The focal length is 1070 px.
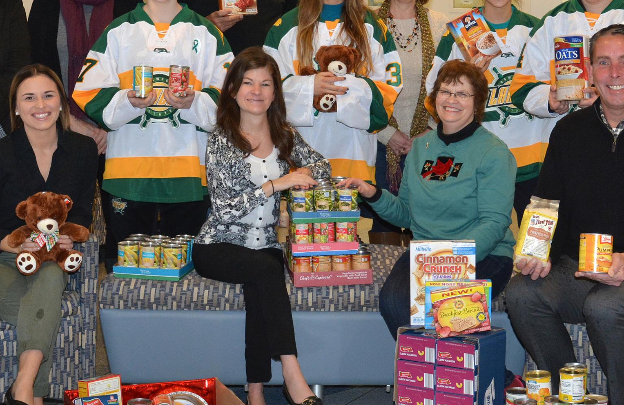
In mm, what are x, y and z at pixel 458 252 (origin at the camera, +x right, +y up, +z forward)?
(455, -153, 3342)

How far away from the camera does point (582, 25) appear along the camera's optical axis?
169 inches

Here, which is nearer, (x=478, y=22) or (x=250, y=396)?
(x=250, y=396)

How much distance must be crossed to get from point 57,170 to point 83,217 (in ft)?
0.63

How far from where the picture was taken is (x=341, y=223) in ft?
12.6

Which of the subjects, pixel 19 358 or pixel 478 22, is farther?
pixel 478 22

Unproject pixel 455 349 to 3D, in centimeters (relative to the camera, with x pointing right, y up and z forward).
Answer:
(41, -42, 312)

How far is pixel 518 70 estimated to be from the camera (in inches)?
178

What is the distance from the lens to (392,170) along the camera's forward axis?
188 inches

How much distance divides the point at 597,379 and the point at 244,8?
2.12m

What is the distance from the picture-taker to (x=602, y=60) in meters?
3.43

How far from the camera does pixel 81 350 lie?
379cm

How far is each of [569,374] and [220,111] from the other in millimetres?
1588

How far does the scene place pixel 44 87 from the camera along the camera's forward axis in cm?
372

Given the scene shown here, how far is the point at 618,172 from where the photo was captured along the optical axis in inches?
137

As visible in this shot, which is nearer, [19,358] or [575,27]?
[19,358]

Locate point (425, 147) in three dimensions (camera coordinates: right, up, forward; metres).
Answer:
(0.41, 0.20, 3.87)

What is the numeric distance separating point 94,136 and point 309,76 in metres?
0.98

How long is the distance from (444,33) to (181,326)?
6.00ft

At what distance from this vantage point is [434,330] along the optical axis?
3.25 metres

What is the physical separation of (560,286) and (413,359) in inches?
24.1
